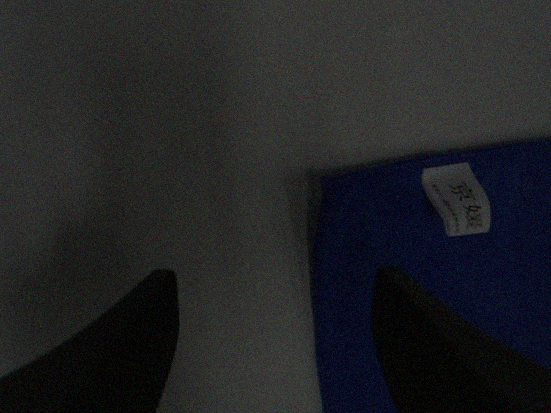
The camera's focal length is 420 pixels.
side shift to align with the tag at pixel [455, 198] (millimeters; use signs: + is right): 81
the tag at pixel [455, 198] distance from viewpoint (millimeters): 188
